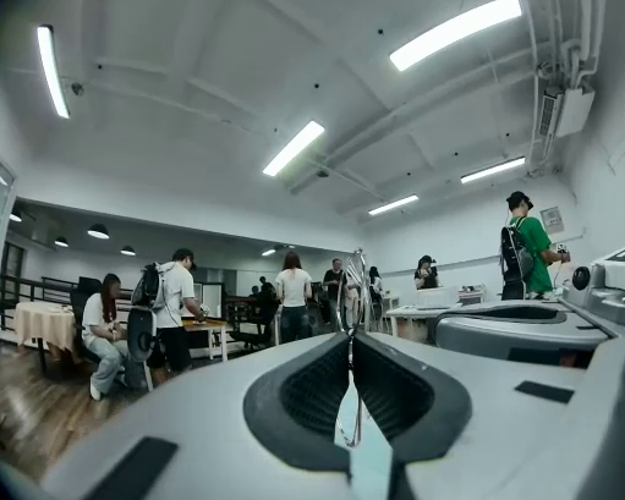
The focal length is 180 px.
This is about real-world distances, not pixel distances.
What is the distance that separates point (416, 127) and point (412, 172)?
1.14m

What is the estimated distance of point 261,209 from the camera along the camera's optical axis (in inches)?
137.00

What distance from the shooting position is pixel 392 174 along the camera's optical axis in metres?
3.35

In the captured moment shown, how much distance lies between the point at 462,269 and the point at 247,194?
4960 millimetres

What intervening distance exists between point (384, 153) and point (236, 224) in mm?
2871

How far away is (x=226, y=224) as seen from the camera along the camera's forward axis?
3069 millimetres

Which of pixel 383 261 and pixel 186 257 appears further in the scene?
pixel 383 261

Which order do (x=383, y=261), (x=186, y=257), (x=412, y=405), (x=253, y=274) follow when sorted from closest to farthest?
1. (x=412, y=405)
2. (x=186, y=257)
3. (x=383, y=261)
4. (x=253, y=274)

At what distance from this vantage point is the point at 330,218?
181.18 inches

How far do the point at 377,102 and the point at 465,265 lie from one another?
3953 millimetres

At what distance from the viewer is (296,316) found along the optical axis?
221.4 centimetres

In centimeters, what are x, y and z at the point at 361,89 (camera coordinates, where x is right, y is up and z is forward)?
(56.0, 211.3, 189.9)

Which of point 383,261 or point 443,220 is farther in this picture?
point 383,261

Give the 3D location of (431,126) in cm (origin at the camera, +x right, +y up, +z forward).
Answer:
(176.7, 194.1, 215.3)

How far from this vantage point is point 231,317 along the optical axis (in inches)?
162.58

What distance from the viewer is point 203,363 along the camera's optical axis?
7.455 feet

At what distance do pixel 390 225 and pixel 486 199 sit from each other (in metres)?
2.59

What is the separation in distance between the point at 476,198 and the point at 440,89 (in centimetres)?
294.5

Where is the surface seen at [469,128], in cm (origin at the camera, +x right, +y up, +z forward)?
(244.5, 198.9, 198.4)

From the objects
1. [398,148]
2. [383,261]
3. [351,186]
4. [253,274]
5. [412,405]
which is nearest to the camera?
[412,405]

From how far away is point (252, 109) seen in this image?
2208 millimetres

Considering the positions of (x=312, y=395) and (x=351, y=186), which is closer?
(x=312, y=395)

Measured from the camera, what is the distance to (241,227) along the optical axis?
3228 millimetres
